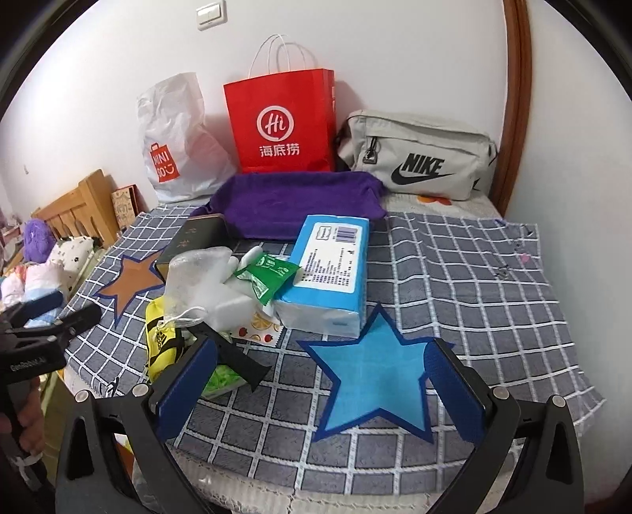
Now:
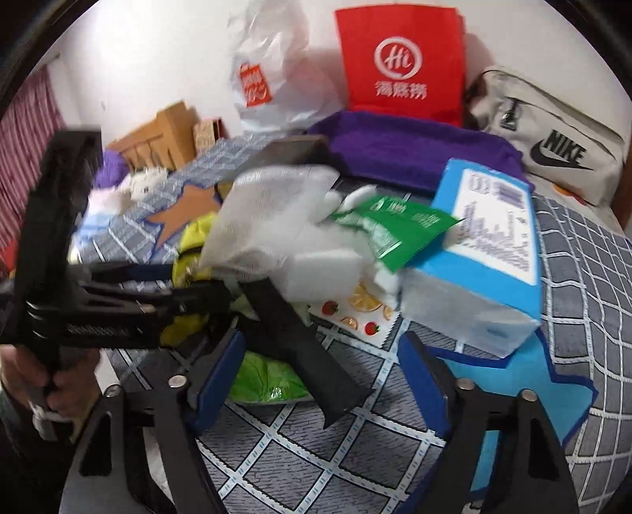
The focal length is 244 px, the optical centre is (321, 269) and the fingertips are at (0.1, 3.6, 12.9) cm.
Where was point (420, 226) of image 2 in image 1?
[279, 276]
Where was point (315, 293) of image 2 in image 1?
[231, 326]
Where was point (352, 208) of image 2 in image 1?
[246, 266]
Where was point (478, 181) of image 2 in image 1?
[323, 231]
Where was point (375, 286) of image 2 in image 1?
[264, 314]
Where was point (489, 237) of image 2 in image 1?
[323, 271]
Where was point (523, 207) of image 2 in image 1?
[355, 241]
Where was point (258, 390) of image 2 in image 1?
[214, 384]
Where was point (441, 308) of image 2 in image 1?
[299, 317]
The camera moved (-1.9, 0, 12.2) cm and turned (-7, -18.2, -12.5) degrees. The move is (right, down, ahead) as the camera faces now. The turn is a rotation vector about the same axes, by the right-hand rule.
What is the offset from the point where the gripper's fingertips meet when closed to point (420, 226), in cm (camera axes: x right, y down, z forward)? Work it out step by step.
Match in image 1: (279, 276)
Lens distortion: too large to triangulate
Estimated depth ≈ 13.0 cm
Right of the camera ≈ 5.7 cm
Down from the camera ≈ -2.4 cm
From the fingertips = (right, down, depth) - fingertips = (5.7, -2.4, 13.0) - (0.1, 3.6, 12.9) = (5.6, -6.0, 0.1) cm
Between the fingers? no
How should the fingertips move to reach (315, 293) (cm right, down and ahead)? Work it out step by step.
Match in image 1: (231, 326)
Lens distortion: too large to triangulate
Estimated depth ≈ 14.1 cm
Right of the camera = (x - centre x) × depth / focal length = (315 - 321) × 14.1 / 244 = -0.3 cm
Down from the camera = (y - centre y) × depth / focal length = (293 - 269) × 14.1 / 244 = 1.4 cm
From the fingertips = (right, down, depth) - fingertips = (-0.3, 1.4, 14.1) - (0.1, 3.6, 12.9) = (-0.4, -2.2, 1.2) cm
Between the fingers? no
